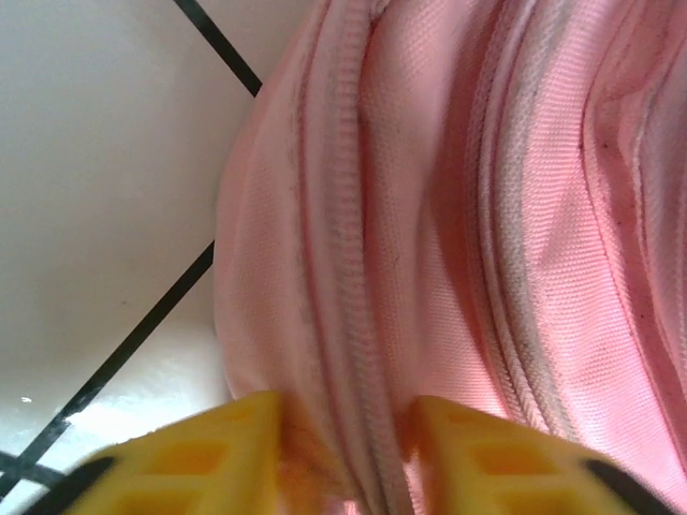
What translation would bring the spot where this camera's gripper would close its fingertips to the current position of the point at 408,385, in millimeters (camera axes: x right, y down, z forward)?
(14, -6, 1)

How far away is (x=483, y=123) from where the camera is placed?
0.101m

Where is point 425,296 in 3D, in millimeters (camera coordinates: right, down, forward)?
(21, 9, 104)

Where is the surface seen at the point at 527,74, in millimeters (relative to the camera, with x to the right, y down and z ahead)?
(44, -44, 100)

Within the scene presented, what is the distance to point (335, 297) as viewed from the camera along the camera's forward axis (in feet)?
0.256

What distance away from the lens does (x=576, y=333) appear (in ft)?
0.387

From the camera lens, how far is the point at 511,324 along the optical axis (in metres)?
0.106

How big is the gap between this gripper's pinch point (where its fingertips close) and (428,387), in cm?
2.3

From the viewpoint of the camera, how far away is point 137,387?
10.3cm

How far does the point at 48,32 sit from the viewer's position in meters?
0.078

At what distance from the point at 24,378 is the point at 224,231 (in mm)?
52

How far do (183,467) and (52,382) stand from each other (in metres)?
0.046

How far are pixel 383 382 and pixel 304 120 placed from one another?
2.00 inches

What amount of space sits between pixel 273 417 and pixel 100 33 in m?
0.082

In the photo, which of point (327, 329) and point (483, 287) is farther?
point (483, 287)

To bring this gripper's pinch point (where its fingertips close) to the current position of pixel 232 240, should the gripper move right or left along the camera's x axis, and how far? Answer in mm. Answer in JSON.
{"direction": "left", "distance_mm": 26}

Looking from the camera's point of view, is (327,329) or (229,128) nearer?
(327,329)

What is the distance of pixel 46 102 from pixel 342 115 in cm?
5.7

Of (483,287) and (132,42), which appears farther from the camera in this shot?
(483,287)

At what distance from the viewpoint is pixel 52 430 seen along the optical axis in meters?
0.095

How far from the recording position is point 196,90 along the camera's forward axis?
9.5 cm

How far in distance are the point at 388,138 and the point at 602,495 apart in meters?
0.069

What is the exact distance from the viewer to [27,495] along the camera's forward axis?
0.312 ft

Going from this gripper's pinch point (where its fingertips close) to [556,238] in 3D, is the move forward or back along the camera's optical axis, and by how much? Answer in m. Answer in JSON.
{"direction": "forward", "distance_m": 0.020}

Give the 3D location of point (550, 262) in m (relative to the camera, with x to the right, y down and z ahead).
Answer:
(0.056, 0.001, 0.113)
